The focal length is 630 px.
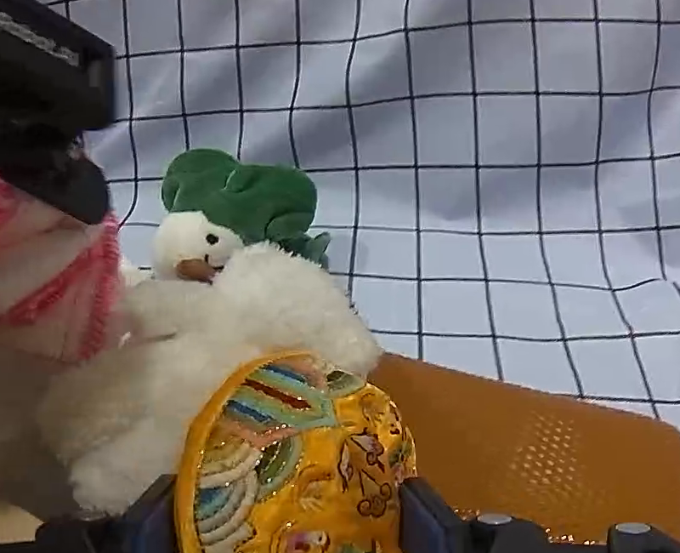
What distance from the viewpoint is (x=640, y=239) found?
0.336m

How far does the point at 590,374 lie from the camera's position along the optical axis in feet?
0.898

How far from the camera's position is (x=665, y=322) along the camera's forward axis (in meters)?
0.291

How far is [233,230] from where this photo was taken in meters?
0.288

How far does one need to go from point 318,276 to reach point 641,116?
0.222 meters

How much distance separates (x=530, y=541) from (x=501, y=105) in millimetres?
293

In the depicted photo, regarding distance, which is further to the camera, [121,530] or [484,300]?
[484,300]

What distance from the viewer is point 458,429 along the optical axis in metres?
0.220

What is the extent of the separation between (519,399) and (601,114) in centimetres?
18.4

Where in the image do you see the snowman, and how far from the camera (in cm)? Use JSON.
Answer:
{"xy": [195, 370], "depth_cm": 19.3}

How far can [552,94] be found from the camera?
12.91 inches

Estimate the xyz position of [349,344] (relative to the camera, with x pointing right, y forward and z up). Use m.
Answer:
(0.003, 0.215, -0.023)

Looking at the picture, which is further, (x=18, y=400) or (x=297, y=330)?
(x=297, y=330)

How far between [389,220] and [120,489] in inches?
9.34

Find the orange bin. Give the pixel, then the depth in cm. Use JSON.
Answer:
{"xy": [535, 447], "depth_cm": 21.2}

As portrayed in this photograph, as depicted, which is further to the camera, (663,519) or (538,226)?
(538,226)

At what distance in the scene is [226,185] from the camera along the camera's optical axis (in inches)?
11.94

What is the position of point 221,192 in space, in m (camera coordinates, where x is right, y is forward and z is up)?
(-0.056, 0.300, 0.040)

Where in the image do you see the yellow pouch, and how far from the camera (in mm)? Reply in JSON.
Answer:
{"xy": [306, 506], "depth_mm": 116}

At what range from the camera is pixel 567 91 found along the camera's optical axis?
0.325m
